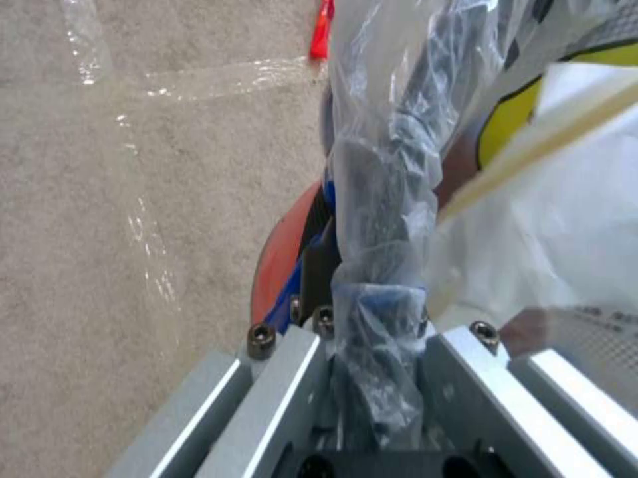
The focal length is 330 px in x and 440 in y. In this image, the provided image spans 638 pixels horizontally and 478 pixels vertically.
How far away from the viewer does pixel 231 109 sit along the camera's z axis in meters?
0.55

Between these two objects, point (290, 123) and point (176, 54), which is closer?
point (176, 54)

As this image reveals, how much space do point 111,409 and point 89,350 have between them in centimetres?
6.0

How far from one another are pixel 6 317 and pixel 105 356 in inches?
4.05

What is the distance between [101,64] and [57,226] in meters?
0.18

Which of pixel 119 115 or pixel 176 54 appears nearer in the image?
pixel 119 115

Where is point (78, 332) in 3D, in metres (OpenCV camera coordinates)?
(-0.293, 0.085, 0.390)

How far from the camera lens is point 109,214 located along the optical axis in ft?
1.41

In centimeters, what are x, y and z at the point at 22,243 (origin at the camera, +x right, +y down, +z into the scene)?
(-34.9, 0.4, 37.8)

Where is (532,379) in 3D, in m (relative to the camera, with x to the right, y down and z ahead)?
(0.052, 0.026, 0.079)

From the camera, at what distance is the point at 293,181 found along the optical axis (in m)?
0.59

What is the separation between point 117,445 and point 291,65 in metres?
0.54

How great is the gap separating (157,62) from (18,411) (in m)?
0.38

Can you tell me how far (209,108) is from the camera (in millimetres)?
529

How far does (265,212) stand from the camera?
1.796 ft

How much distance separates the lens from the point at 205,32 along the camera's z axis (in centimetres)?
54.8

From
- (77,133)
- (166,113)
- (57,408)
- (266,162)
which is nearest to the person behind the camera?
(57,408)

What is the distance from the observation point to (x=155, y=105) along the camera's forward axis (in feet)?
1.59

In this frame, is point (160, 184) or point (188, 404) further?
point (160, 184)

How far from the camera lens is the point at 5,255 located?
369 millimetres

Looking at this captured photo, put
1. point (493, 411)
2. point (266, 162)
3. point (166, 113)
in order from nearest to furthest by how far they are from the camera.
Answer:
1. point (493, 411)
2. point (166, 113)
3. point (266, 162)

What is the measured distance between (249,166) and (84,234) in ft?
0.80

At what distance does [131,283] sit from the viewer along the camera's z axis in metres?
0.43
